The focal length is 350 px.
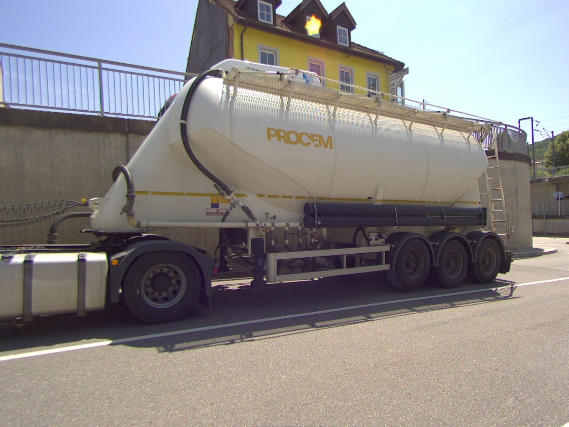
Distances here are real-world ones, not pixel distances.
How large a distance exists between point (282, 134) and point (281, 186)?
0.84 meters

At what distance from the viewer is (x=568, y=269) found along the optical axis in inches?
404

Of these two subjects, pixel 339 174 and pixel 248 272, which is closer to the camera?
pixel 248 272

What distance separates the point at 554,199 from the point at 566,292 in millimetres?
41551

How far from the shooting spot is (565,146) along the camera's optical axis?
62952 millimetres

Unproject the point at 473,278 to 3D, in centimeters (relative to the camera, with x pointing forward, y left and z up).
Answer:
(861, -473, -156)

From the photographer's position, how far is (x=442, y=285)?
305 inches

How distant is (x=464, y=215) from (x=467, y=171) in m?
0.98

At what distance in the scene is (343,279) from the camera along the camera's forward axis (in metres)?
8.20

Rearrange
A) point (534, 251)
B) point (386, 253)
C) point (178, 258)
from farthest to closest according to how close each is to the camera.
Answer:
point (534, 251) → point (386, 253) → point (178, 258)

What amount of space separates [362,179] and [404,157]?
1.12 meters

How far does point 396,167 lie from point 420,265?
7.10ft

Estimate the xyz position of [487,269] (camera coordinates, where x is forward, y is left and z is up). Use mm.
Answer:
(8345, -4940, -1296)

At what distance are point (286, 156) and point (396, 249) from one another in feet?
9.82

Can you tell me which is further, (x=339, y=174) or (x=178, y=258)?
(x=339, y=174)

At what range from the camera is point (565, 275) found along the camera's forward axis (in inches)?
361

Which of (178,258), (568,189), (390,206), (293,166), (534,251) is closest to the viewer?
(178,258)

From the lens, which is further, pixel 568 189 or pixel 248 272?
pixel 568 189

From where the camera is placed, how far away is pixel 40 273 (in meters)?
4.16

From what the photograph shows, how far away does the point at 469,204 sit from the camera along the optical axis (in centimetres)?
878

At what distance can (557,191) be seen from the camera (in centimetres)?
3762

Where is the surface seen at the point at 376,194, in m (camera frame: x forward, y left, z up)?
(6.87, -1.82, 0.37)

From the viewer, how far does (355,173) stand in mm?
6430
